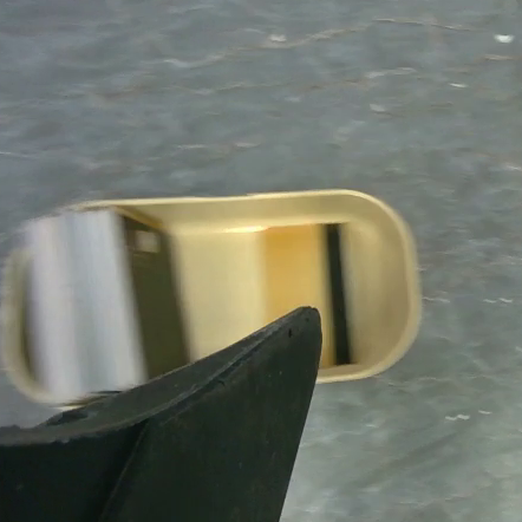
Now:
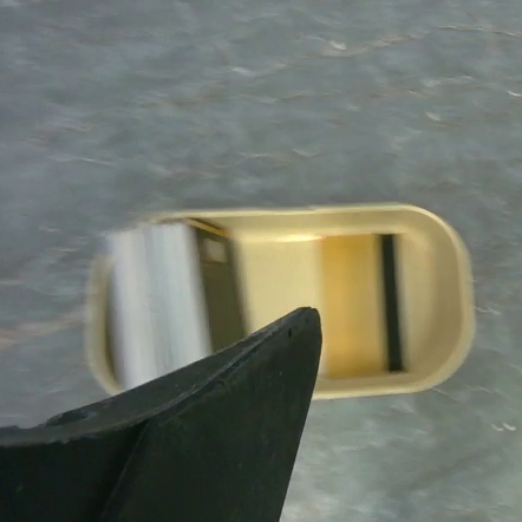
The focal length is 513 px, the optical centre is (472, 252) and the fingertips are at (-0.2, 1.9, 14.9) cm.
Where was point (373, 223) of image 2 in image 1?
[318, 213]
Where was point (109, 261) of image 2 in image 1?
[26, 254]
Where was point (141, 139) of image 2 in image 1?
[66, 132]
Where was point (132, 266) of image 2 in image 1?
[53, 258]
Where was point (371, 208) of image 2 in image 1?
[315, 197]
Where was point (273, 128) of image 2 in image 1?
[210, 119]
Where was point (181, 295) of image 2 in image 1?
[108, 288]
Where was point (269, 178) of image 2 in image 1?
[206, 170]
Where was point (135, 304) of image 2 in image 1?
[55, 298]
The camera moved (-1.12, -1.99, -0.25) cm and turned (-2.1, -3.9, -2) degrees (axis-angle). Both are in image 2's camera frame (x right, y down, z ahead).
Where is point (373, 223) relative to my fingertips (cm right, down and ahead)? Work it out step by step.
Match in image 1: (318, 213)
Lens distortion: small
Corrected for the turn = (318, 213) rotated by (2.1, 3.9, 2) degrees = (357, 190)
Shift in y = 190 - 223 = -33 px
Pixels from centre = 190 - 252 = -62 px
Depth = (focal length · move down - pixels from centre · move ahead) / shift = (513 · (-1.99) - (-62) · (-0.25)) / (-33) = (-1020.87 - 15.5) / (-33) = -1036.37 / (-33) = 31.4 cm
Right of the camera = (x - centre x) · depth / focal length = (373 - 472) · 31.4 / 513 = -6.1 cm
Down from the camera = (y - centre y) · depth / focal length = (223 - 252) · 31.4 / 513 = -1.8 cm
Offset = (right, down, depth) - fingertips = (-6.1, -1.8, 31.4) - (-0.2, 1.9, 14.9) = (-5.9, -3.7, 16.5) cm
Would closing now pinch that exact spot? no
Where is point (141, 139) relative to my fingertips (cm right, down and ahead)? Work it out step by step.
Match in image 1: (66, 132)
Lens distortion: small
Corrected for the turn = (66, 132) rotated by (2.1, 3.9, 2) degrees = (121, 105)
Shift in y = 105 - 139 = -34 px
Pixels from centre = 105 - 252 = -147 px
Depth = (focal length · move down - pixels from centre · move ahead) / shift = (513 · (-1.99) - (-147) · (-0.25)) / (-34) = (-1020.87 - 36.75) / (-34) = -1057.62 / (-34) = 31.1 cm
Right of the camera ≈ -20.3 cm
Down from the camera ≈ -7.0 cm
Offset = (right, down, depth) - fingertips = (-20.3, -7.0, 31.1) - (-0.2, 1.9, 14.9) = (-20.1, -8.9, 16.2) cm
Would closing now pinch that exact spot? no
